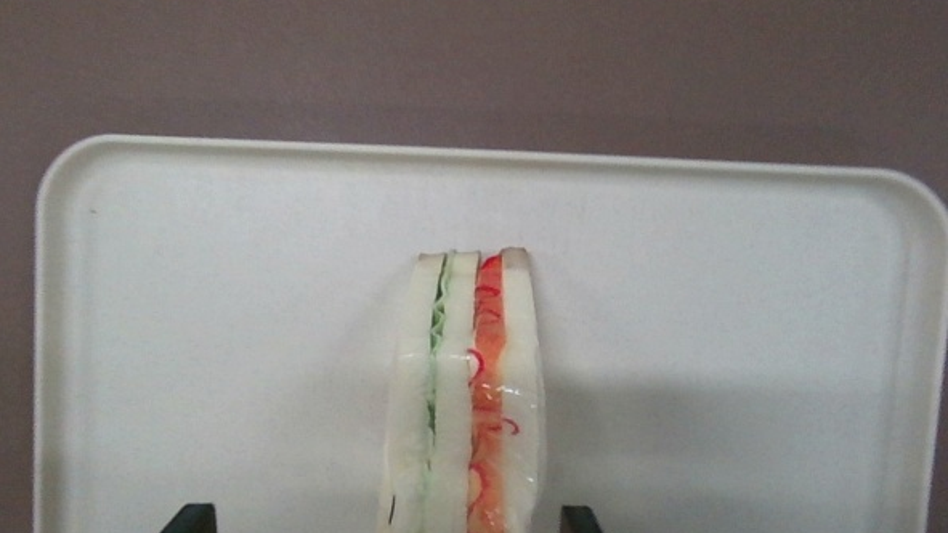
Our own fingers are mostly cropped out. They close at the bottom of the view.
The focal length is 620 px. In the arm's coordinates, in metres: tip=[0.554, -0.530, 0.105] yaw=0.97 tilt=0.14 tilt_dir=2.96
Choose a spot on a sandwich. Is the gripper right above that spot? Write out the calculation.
Sandwich: pixel (459, 455)
Going straight down, the gripper lands at: (400, 497)
Error right in the picture ≈ 0.016 m
Error up in the picture ≈ 0.010 m
Picture right, in the arm's axes = (cos(yaw), sin(yaw)) = (cos(0.97), sin(0.97)) = (0.565, 0.825)
Picture up, in the arm's axes = (-sin(yaw), cos(yaw)) = (-0.825, 0.565)
Move = error right × picture right + error up × picture up = 0.016 × (0.565, 0.825) + 0.010 × (-0.825, 0.565) = (0.001, 0.019) m
New position = tip + move = (0.554, -0.530) + (0.001, 0.019) = (0.555, -0.511) m
Length of the move = √(0.001² + 0.019²) = 0.019 m
Lined up (within 0.02 m)? 0.019 < 0.02, so yes
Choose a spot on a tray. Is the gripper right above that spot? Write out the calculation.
Tray: pixel (210, 326)
Going straight down, the gripper lands at: (400, 497)
Error right in the picture ≈ -0.092 m
Error up in the picture ≈ 0.046 m
Picture right, in the arm's axes = (cos(yaw), sin(yaw)) = (cos(0.97), sin(0.97)) = (0.565, 0.825)
Picture up, in the arm's axes = (-sin(yaw), cos(yaw)) = (-0.825, 0.565)
Move = error right × picture right + error up × picture up = -0.092 × (0.565, 0.825) + 0.046 × (-0.825, 0.565) = (-0.090, -0.050) m
New position = tip + move = (0.554, -0.530) + (-0.090, -0.050) = (0.464, -0.580) m
Length of the move = √((-0.090)² + (-0.050)²) = 0.103 m
Lined up (within 0.02 m)? 0.103 ≥ 0.02, so no
